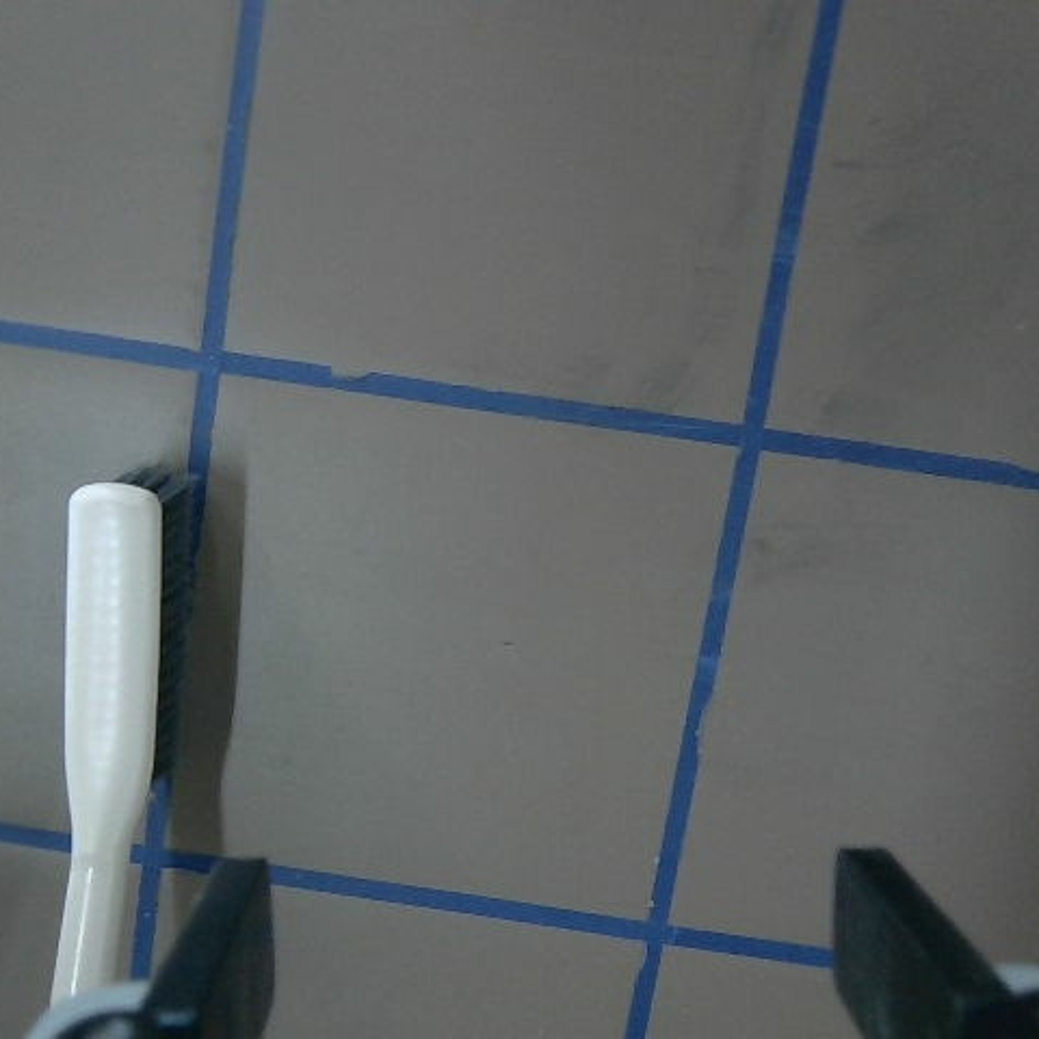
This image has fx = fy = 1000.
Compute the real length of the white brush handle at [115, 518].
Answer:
Best guess, 21.3cm.
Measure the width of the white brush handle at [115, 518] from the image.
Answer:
I'd estimate 3.6cm.
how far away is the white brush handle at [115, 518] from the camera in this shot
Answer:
About 40.1cm from the camera.
